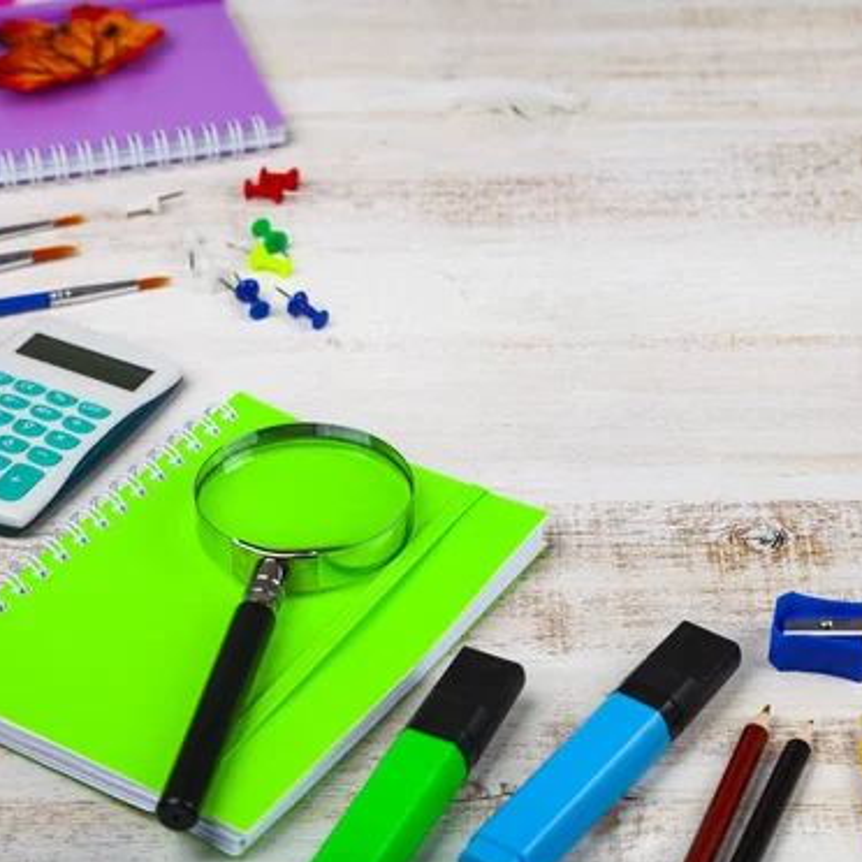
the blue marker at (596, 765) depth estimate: 27.1 inches
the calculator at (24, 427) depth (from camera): 31.6 inches
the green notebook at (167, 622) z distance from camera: 28.9 inches
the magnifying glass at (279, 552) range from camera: 29.0 inches
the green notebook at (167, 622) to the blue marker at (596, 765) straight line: 5.3 inches
